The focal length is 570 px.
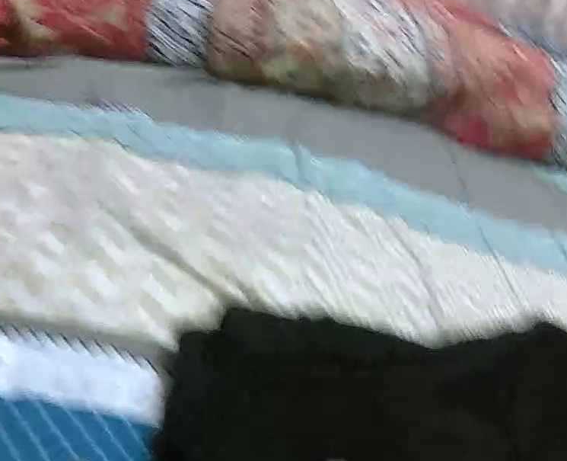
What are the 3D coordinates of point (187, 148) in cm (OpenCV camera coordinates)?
(-9.6, -8.6, 57.6)

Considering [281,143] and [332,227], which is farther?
[281,143]

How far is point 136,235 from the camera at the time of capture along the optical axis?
40.5 cm

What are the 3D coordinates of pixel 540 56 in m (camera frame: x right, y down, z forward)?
(0.448, -0.317, 0.888)

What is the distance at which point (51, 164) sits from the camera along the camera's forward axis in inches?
18.50

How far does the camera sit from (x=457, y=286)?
1.646 feet

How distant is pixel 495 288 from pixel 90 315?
0.38 m

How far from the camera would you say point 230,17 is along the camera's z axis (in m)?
0.73

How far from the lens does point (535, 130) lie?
0.85m

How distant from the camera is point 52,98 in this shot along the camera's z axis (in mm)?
601

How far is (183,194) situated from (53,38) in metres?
0.35

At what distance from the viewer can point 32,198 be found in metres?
0.42

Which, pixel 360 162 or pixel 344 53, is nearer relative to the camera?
pixel 360 162

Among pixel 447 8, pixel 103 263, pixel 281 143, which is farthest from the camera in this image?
pixel 447 8

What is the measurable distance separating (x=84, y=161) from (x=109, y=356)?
244mm

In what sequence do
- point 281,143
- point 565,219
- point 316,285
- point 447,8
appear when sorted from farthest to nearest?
point 447,8 > point 565,219 > point 281,143 > point 316,285

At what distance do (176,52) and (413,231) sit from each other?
1.266ft

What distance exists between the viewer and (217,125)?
0.64 m

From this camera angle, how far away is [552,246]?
650 mm

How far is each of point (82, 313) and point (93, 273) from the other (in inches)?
1.61

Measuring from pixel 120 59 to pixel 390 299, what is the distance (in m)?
0.48

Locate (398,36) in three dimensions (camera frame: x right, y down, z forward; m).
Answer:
(0.170, -0.286, 0.787)

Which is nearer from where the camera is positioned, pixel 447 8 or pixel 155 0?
pixel 155 0
